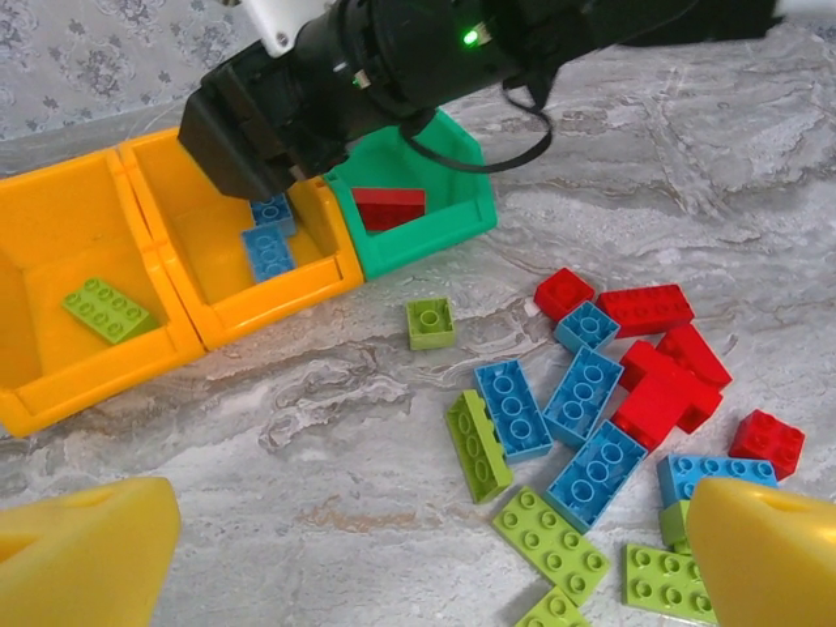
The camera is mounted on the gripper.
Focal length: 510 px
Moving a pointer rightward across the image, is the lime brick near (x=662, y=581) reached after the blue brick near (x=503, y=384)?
yes
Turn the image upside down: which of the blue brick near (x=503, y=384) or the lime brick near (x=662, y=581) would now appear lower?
the blue brick
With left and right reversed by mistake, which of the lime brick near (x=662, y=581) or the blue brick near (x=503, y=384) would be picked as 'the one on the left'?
the lime brick
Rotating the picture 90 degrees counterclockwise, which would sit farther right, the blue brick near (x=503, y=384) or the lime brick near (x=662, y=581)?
the lime brick
